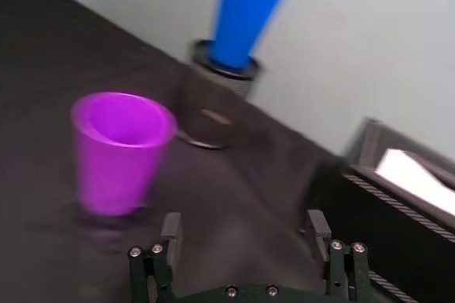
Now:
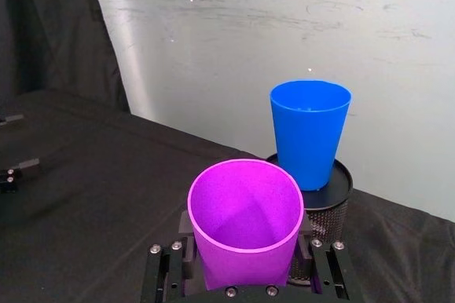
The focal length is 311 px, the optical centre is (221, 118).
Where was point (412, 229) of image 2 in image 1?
[289, 140]
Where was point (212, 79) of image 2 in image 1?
[158, 4]
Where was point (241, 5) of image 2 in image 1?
out of view
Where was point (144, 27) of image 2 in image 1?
out of view
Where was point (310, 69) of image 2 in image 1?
hidden
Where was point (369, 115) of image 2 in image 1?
[284, 76]
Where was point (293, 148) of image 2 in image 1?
[230, 23]
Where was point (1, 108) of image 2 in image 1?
out of view
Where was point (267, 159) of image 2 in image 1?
[202, 43]
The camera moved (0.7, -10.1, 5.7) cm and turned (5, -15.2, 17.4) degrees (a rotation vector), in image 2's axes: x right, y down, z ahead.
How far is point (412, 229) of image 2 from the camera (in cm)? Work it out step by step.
Same point in image 1: (289, 140)
Lens distortion: small
Corrected for the turn = (289, 140) rotated by (-5, 15.2, -17.4) degrees = (391, 134)
Parallax in y = 134 − 229 = -95 px
Pixels from centre = 134 − 118 = 16 px
Depth = (focal length × move down − pixels from centre × move ahead) / parallax = (311 × (-10.1) − 16 × 5.7) / (-95) = (-3141.1 − 91.2) / (-95) = -3232.3 / (-95) = 34.0 cm
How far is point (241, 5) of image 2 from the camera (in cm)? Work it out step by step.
Same point in image 1: out of view, so can't triangulate
Depth by eye ≈ 69.1 cm
